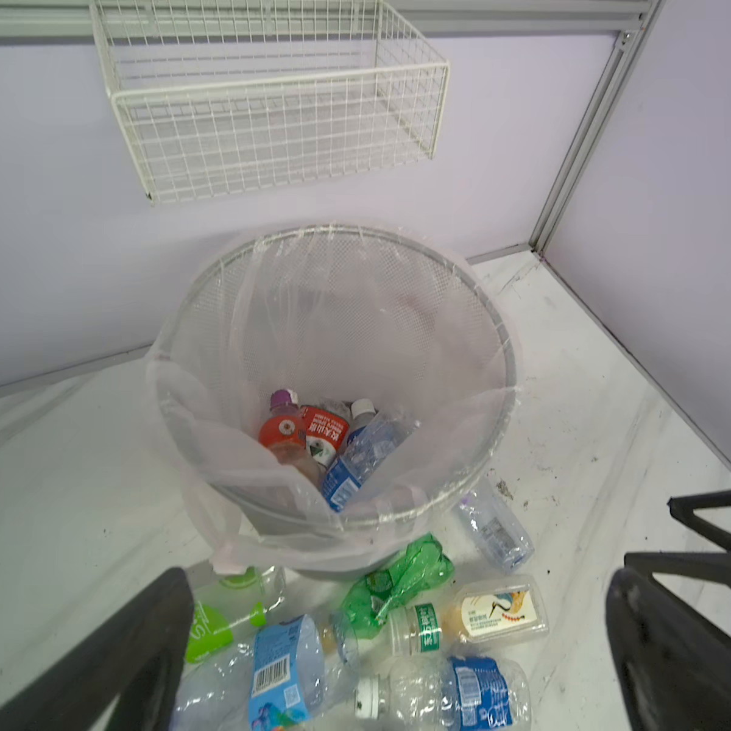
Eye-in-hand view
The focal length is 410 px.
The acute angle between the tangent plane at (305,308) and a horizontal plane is 80 deg.
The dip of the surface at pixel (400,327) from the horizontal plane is 85 deg.
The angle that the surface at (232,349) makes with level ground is 82 deg.
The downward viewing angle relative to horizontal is 54 deg.
